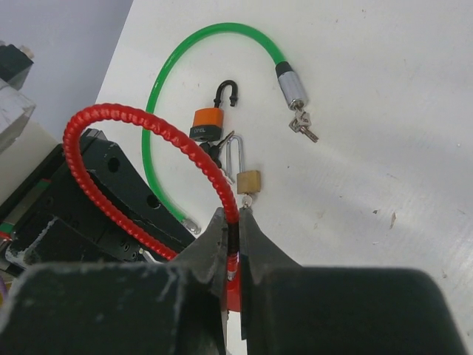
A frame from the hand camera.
For the silver cylinder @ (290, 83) to end up at the orange padlock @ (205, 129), does it shift right or left?

left

Does the silver cylinder come in wider than 0.9 centimeters?

yes

